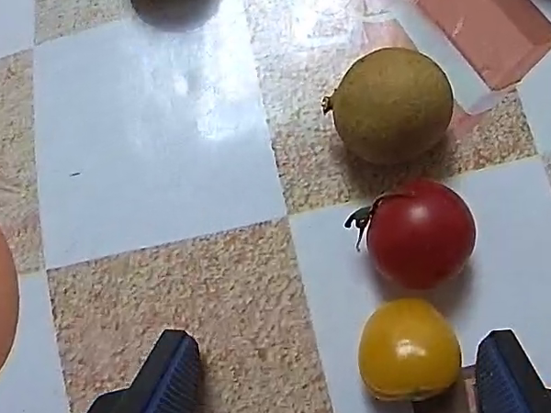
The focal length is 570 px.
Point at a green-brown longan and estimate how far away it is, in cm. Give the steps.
Pixel: (392, 106)
Edges: (338, 135), (448, 80)
Span in pixels = sqrt((448 - 338)^2 + (135 - 80)^2) = 123 px
Real span: about 2.7 cm
Distance = focal length * real span / span in pixels = 570 * 2.7 / 123 = 12.5 cm
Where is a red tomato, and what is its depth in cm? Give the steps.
Pixel: (421, 233)
Edges: (375, 265), (464, 201)
Span in pixels = sqrt((464 - 375)^2 + (265 - 201)^2) = 110 px
Real span: about 2.3 cm
Distance = focal length * real span / span in pixels = 570 * 2.3 / 110 = 11.9 cm
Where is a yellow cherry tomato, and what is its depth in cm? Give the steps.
Pixel: (408, 350)
Edges: (409, 297), (409, 401)
Span in pixels = 401 - 297 = 104 px
Real span: about 2.2 cm
Distance = focal length * real span / span in pixels = 570 * 2.2 / 104 = 12.1 cm
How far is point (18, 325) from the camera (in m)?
0.128
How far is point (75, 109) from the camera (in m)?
0.142
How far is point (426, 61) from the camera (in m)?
0.121
